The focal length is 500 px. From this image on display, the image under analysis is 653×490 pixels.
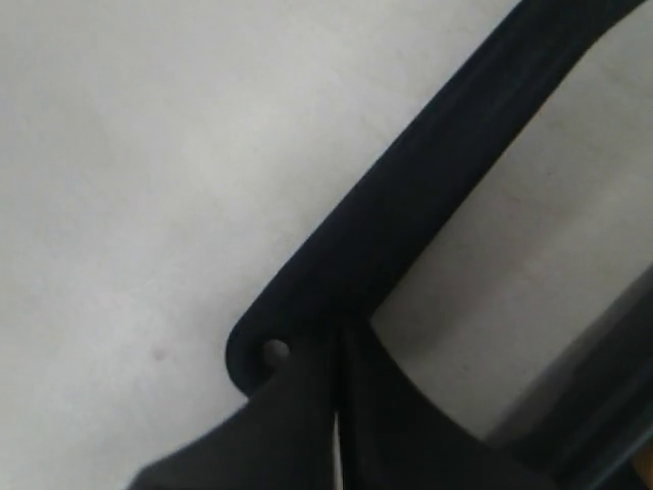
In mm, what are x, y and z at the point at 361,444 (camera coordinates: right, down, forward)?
(5, 28, 65)

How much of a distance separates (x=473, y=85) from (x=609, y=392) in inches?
2.96

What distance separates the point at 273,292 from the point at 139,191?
1.77 inches

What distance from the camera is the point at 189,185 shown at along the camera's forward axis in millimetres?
132

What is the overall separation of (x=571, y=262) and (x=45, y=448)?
147 millimetres

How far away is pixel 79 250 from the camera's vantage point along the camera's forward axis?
0.444 ft

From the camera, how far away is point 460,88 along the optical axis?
0.12m

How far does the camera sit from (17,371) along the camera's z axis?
0.14 metres

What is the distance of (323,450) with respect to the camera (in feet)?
0.21

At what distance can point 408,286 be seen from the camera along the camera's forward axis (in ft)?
0.42

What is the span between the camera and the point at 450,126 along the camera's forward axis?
0.385ft

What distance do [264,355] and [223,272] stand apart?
0.079 feet

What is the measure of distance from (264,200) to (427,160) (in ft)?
0.14

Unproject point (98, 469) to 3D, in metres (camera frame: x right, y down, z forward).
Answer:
(-0.062, 0.066, 0.138)

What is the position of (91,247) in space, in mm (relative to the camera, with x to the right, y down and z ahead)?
(-62, 6, 135)

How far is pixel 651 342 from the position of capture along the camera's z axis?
112mm

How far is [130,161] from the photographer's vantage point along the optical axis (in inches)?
5.23

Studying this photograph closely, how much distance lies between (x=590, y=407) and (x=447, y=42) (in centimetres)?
9.1
